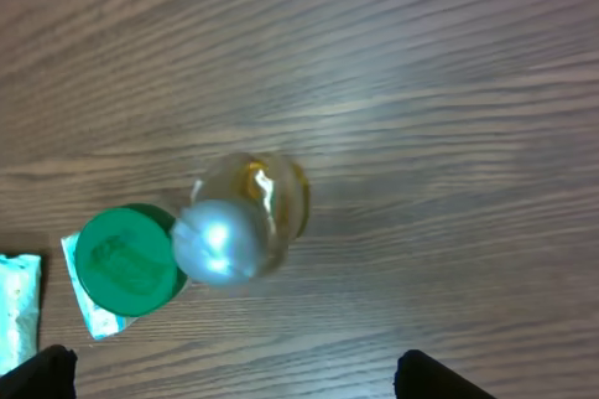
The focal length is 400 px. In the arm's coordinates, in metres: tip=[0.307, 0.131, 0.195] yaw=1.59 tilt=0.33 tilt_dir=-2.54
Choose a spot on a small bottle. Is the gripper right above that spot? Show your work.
Small bottle: pixel (239, 229)
Going straight down, the gripper lands at: (298, 229)
Offset right in the image ≈ -0.010 m
Offset up in the image ≈ 0.026 m
Image right, in the arm's axes = (cos(yaw), sin(yaw)) = (cos(1.59), sin(1.59)) = (-0.019, 1.000)
Image up, in the arm's axes = (-sin(yaw), cos(yaw)) = (-1.000, -0.019)
Move = offset right × image right + offset up × image up = -0.010 × (-0.019, 1.000) + 0.026 × (-1.000, -0.019) = (-0.026, -0.010) m
Goal = tip + move = (0.307, 0.131) + (-0.026, -0.010) = (0.281, 0.121) m
Length of the move = √((-0.026)² + (-0.010)²) = 0.028 m
Lined up (within 0.02 m)? 0.028 ≥ 0.02, so no
